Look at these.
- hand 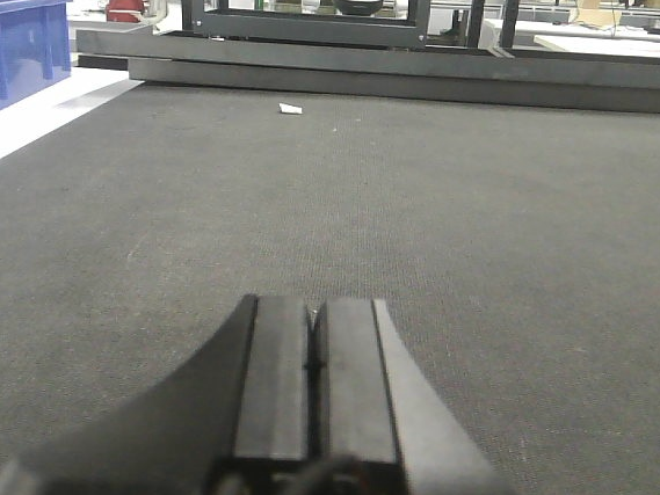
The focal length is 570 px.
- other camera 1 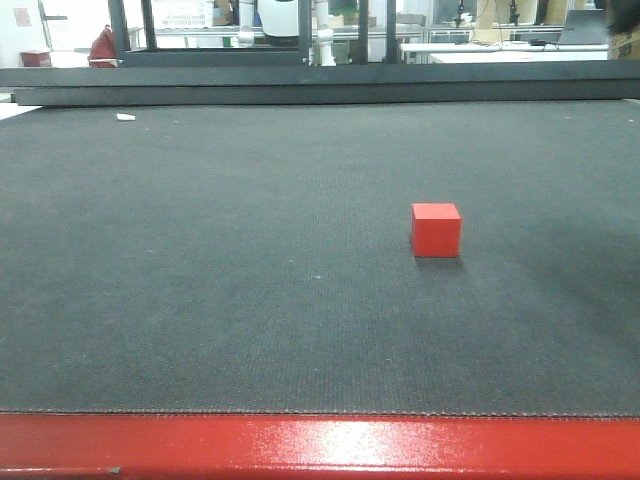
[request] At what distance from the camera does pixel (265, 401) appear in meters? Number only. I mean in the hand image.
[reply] 0.081
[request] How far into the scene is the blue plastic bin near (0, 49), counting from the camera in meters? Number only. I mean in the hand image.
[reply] 0.801
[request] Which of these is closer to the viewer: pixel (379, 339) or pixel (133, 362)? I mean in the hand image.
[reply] pixel (379, 339)
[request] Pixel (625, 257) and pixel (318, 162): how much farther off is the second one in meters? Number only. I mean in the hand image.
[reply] 0.164
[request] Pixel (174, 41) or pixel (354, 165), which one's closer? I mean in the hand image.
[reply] pixel (354, 165)
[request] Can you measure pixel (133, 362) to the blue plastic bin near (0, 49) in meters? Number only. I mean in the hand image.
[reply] 0.703
